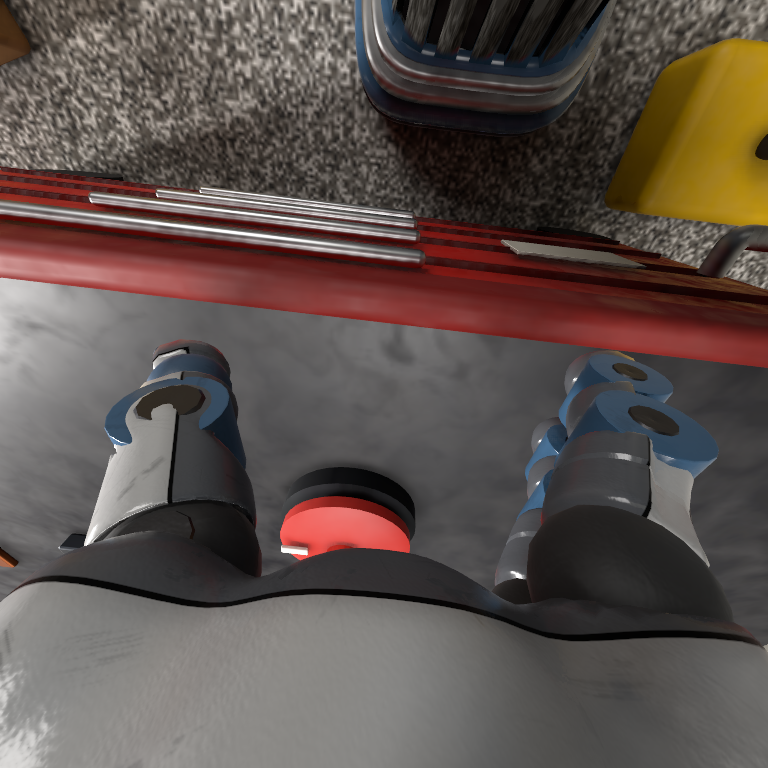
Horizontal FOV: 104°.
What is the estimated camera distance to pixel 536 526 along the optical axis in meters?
0.08

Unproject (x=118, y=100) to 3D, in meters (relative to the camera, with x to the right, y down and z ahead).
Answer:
(-0.674, -0.720, 0.756)

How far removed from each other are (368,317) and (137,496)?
106mm

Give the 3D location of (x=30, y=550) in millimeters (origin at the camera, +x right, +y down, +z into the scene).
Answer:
(-444, 209, 374)

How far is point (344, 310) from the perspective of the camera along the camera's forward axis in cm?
13.6

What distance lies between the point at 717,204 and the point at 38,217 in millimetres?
1159

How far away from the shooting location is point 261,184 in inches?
33.10

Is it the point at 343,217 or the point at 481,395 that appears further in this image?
the point at 343,217

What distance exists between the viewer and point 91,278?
13.4 centimetres

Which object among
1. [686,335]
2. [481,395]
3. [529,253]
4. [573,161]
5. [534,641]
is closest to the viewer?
[534,641]

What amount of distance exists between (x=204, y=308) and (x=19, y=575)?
0.58m

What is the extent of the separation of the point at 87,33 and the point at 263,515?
3.842ft

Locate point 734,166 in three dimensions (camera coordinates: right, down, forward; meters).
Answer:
(0.729, -0.452, 0.619)

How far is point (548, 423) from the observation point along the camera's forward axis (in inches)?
4.62

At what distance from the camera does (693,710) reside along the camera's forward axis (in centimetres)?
2.8

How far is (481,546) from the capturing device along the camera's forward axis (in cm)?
30.3

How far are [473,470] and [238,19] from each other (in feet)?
3.47

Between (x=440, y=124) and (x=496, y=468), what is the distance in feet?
2.58

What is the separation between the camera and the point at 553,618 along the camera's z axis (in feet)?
0.12

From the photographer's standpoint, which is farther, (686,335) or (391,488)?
(391,488)

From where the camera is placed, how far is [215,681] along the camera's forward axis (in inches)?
1.02

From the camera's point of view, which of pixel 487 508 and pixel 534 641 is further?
pixel 487 508

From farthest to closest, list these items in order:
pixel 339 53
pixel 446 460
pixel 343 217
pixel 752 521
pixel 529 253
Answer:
pixel 339 53
pixel 343 217
pixel 529 253
pixel 752 521
pixel 446 460
